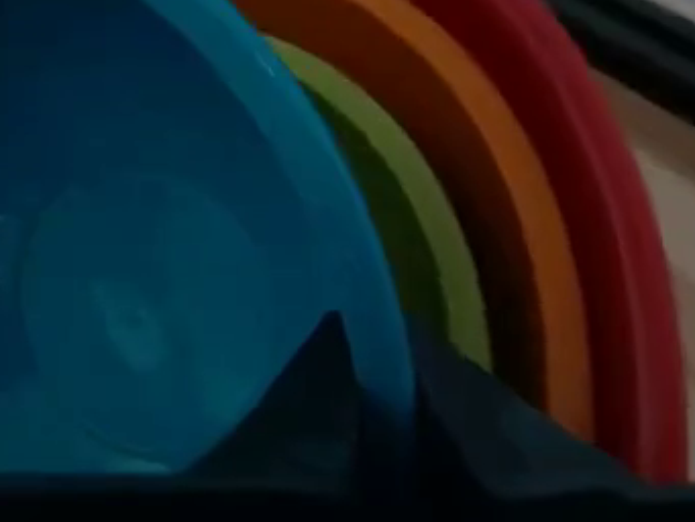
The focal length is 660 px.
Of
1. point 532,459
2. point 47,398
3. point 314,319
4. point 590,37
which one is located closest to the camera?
point 532,459

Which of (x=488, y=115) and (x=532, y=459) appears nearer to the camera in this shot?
(x=532, y=459)

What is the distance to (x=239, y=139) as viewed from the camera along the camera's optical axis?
119 millimetres

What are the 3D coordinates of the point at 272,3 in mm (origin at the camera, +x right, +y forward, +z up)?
(-18, 154, 62)

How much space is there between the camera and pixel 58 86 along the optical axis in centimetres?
12.5

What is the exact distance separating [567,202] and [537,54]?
0.03 m

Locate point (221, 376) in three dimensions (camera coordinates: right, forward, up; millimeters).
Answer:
(-27, 142, -24)

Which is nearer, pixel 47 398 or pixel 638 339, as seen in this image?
pixel 638 339

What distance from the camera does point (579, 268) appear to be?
11.6 cm

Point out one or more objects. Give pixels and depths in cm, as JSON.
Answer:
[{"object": "green bowl", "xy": [420, 241], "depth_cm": 13.2}]

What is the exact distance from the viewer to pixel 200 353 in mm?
142

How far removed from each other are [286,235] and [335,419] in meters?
0.06

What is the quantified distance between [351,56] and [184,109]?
4.6 centimetres

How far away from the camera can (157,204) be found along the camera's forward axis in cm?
13.8

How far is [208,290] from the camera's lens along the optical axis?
139 millimetres

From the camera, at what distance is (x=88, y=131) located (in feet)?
0.43

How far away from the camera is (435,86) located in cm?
13.4

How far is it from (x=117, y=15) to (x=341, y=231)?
0.06 m
